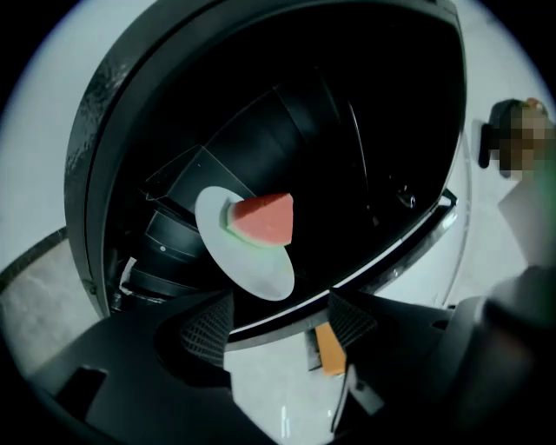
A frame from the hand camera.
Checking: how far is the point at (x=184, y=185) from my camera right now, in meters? 0.253 meters
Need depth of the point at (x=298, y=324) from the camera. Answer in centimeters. 26.4 centimeters
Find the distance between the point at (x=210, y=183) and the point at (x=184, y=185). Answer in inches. 2.4 inches
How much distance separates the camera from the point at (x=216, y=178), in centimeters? 27.8 centimeters
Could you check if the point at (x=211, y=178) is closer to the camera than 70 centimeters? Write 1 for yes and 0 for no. 1
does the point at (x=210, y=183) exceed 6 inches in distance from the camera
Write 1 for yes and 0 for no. 1
